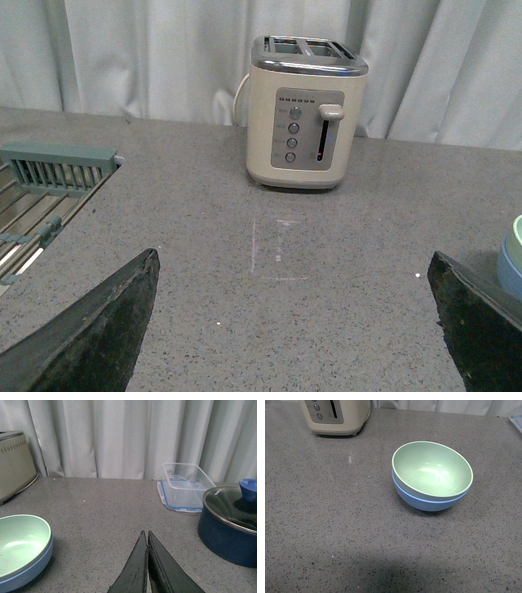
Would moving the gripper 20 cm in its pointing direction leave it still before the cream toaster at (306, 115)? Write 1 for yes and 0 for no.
1

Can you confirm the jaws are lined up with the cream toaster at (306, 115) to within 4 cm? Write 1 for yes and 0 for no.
0

